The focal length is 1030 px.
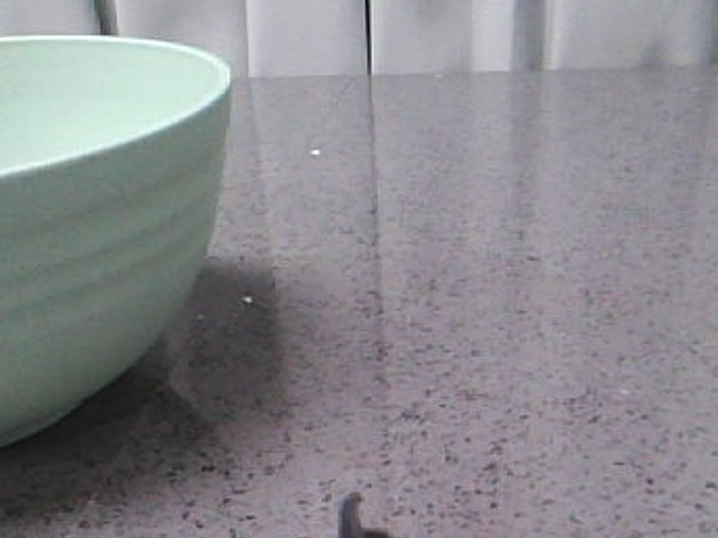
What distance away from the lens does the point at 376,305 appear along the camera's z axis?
39.0 centimetres

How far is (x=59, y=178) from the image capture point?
235mm

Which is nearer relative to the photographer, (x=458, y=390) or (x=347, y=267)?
(x=458, y=390)

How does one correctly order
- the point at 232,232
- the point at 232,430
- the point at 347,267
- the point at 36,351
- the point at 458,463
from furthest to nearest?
1. the point at 232,232
2. the point at 347,267
3. the point at 232,430
4. the point at 458,463
5. the point at 36,351

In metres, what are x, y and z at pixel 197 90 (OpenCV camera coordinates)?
(-0.054, -0.059, 0.343)

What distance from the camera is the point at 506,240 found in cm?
44.6

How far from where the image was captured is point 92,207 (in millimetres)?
245

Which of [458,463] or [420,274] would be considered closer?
[458,463]

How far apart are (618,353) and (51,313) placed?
18.7 cm

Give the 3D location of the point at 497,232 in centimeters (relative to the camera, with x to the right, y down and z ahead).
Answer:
(6.1, -1.6, 45.5)

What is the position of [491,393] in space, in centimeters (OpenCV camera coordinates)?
(4.2, 3.9, 32.4)

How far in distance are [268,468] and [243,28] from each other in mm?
548

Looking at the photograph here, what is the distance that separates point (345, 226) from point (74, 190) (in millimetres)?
242

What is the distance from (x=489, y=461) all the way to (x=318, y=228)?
20.6 cm

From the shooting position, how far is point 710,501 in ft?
0.88

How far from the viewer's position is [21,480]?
0.29m

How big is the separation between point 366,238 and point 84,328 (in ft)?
0.69

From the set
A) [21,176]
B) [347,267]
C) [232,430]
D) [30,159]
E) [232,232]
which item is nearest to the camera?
[21,176]

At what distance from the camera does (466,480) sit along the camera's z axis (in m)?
0.28

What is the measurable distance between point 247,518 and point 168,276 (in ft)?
0.23

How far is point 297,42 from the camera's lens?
2.522ft

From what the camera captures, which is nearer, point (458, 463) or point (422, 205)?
point (458, 463)

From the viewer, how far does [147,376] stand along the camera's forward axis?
0.34 m
